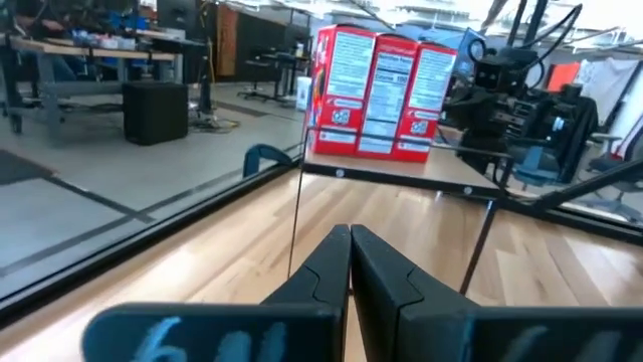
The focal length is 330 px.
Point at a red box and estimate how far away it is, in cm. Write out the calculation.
Location: (345, 41)
Edges: (327, 153), (348, 25)
Size in the image = sqrt((348 - 327)^2 + (153 - 25)^2) = 130 px
Actual size: about 12.0 cm
Depth = focal length * actual size / size in the image = 330 * 12.0 / 130 = 30.5 cm
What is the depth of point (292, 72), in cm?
487.8
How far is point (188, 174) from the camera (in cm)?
269.5
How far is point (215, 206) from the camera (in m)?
0.494
